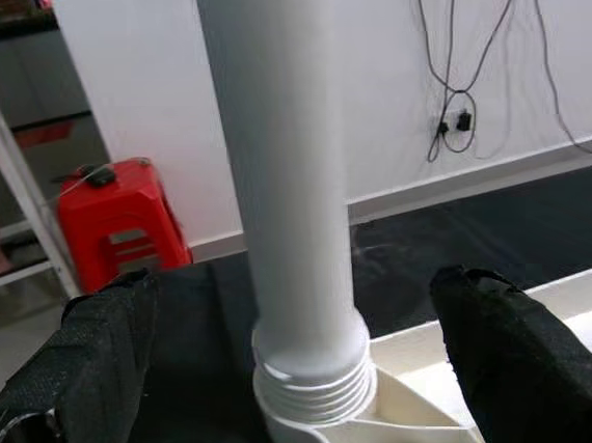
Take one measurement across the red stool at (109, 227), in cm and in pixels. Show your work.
Actual size ≈ 27.5 cm
Endpoints: (68, 242), (168, 207)
Size in the image = √((168 - 68)² + (242 - 207)²) = 106 px
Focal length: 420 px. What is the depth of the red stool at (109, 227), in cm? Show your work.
Distance from the camera = focal length × actual size / size in the image = 420 × 27.5 / 106 = 109.0 cm
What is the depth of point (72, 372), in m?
0.064
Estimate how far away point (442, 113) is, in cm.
158.9
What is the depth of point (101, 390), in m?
0.069
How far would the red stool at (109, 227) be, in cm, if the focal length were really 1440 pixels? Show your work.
Distance from the camera = focal length × actual size / size in the image = 1440 × 27.5 / 106 = 373.6 cm
